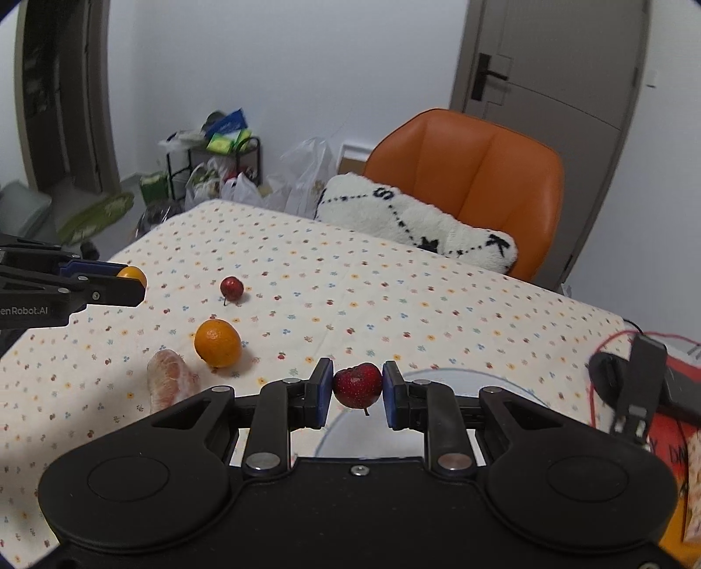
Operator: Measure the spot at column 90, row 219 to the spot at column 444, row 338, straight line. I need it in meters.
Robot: 2.590
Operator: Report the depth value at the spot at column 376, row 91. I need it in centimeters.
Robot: 139.5
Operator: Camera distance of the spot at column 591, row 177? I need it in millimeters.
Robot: 1256
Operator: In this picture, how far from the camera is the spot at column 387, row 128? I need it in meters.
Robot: 1.497
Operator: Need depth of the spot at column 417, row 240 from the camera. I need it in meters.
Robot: 0.673
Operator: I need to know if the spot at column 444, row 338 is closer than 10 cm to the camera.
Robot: no
